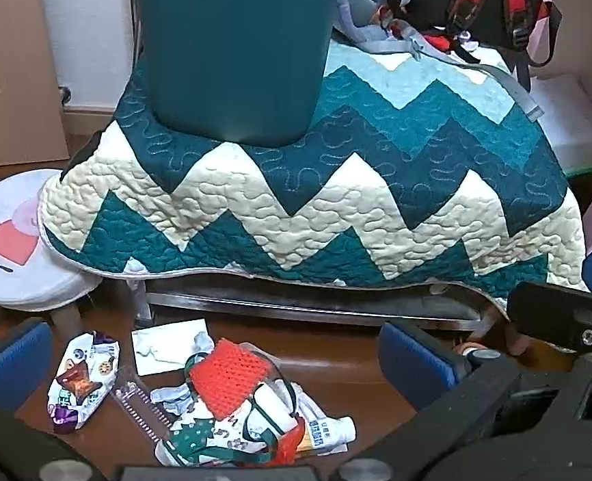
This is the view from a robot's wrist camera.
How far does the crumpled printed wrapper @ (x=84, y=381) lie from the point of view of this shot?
0.727 metres.
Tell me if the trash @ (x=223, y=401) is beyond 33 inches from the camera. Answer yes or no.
No.
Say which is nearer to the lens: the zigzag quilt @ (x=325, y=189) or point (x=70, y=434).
The zigzag quilt @ (x=325, y=189).
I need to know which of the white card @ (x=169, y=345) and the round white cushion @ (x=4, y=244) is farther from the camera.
The white card.
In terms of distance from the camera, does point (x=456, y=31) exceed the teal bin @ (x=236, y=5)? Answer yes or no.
Yes.
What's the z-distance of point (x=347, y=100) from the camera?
0.665 metres.
